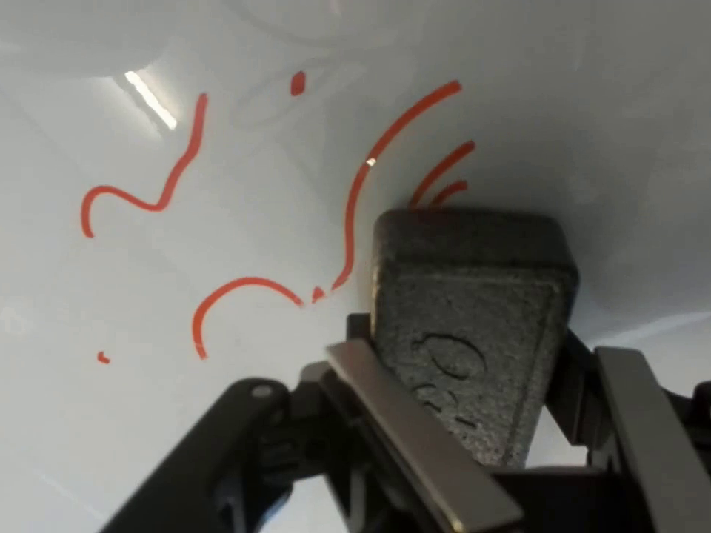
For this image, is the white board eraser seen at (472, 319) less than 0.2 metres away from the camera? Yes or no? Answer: yes
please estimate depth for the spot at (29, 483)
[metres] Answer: The depth is 0.264 metres.
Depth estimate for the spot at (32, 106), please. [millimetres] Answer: 155 millimetres, roughly.
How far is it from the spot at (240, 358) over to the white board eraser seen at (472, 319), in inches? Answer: Around 3.8 inches.
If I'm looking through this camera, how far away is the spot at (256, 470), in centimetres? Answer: It's roughly 10.4 centimetres from the lens.
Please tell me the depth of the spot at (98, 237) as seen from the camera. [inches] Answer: I'd estimate 7.0 inches.
